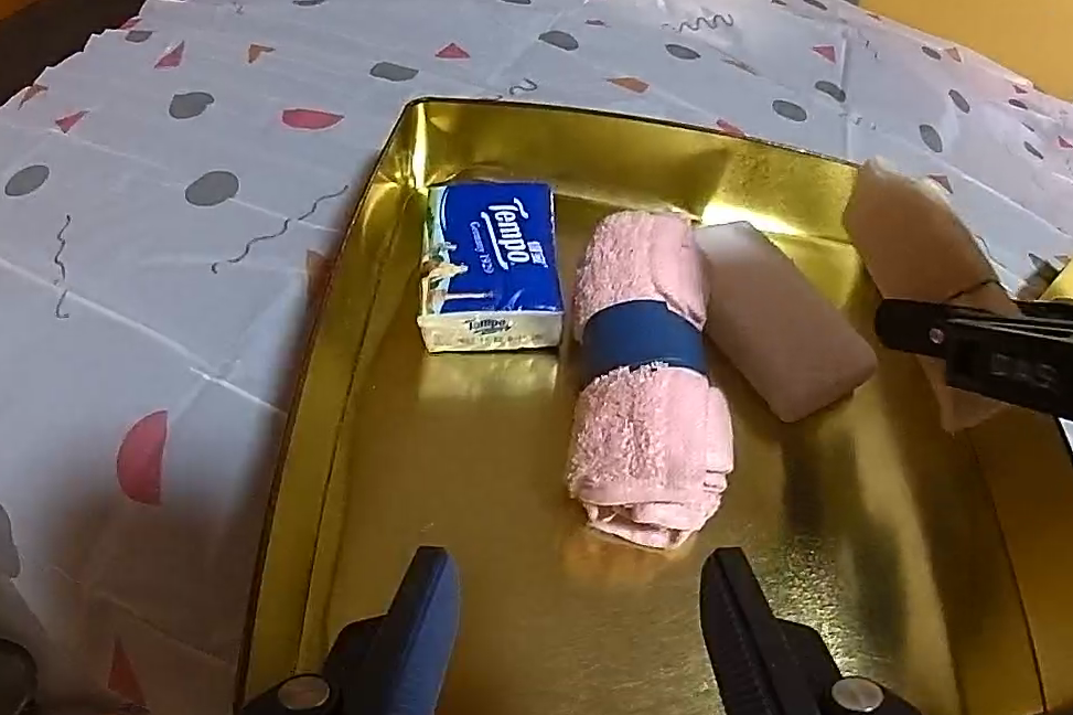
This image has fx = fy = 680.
Q: In a mirror-image copy of this photo, is the blue tissue pack seen at (493, 263) to the left or right of the white sponge seen at (786, 318)?
A: right
Q: If the image were flipped so that up becomes down, which side of the white sponge seen at (786, 318) would the blue tissue pack seen at (493, 263) be on, left or right?
A: left
Q: Suppose the cloth seen at (908, 241) moved straight down the image without any sideways drift. Would it end up in the left half of the frame?
A: no
